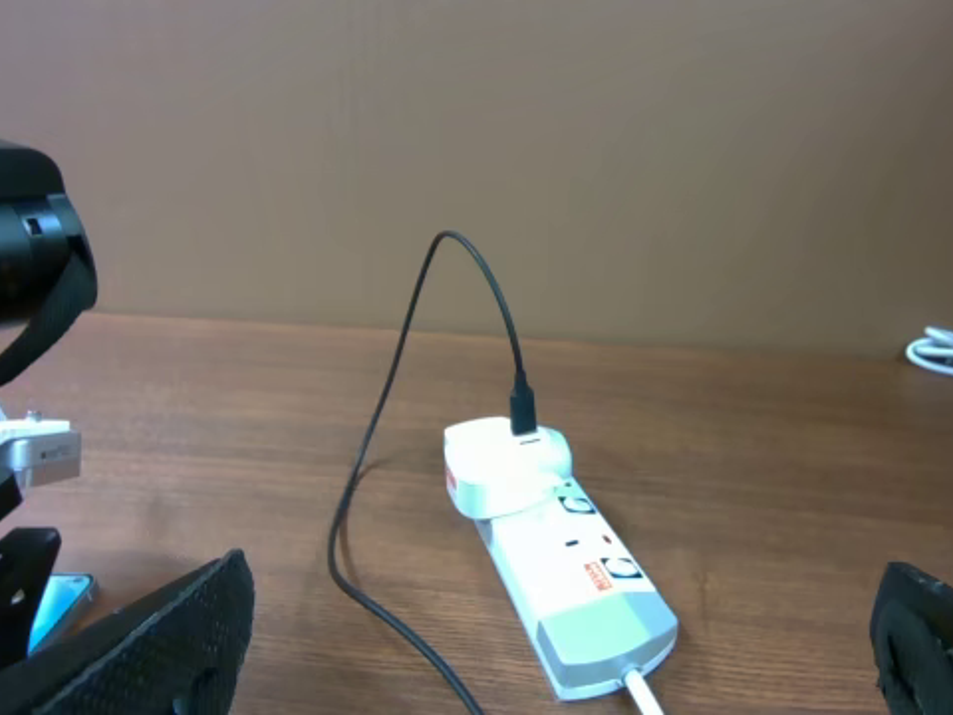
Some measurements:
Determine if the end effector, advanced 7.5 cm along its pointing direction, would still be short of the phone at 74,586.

Yes.

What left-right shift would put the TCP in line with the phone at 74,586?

That's 9.7 in left.

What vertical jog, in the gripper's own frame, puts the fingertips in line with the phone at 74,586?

It's 6.6 in down in the gripper's frame.

